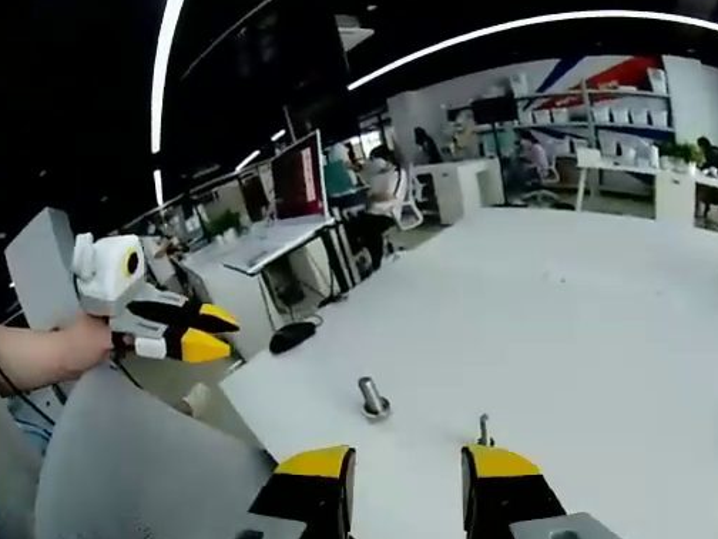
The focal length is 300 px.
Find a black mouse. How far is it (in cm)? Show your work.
Position in the image: (291, 337)
Endpoints: (270, 346), (315, 323)
Size in the image = √((315 - 270)² + (346 - 323)²) = 51 px
Real size ≈ 11.0 cm
Distance from the camera = focal length × real size / size in the image = 300 × 11.0 / 51 = 64.7 cm
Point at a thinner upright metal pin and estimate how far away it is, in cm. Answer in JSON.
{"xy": [485, 431], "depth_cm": 29.1}
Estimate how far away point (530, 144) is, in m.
3.785
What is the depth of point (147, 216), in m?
3.673
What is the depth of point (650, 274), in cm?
50.1
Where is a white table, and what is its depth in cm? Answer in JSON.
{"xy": [601, 330], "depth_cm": 41.4}
